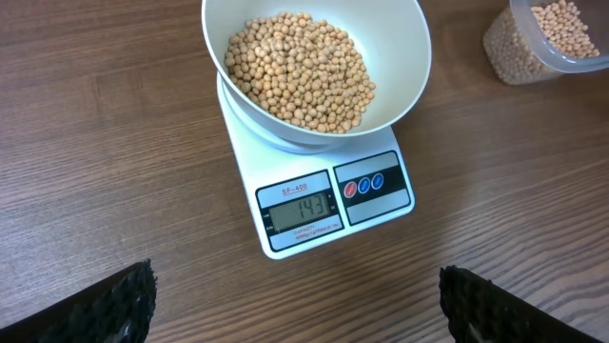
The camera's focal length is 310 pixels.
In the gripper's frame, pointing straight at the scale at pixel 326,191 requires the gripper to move down.
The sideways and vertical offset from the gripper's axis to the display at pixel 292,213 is 1 centimeter to the left and 8 centimeters down.
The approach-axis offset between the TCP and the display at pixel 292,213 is 15 centimeters.
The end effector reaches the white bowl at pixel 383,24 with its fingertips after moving 7 centimeters to the right, 7 centimeters up and 23 centimeters forward.
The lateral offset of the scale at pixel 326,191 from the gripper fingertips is 2 centimeters to the right.
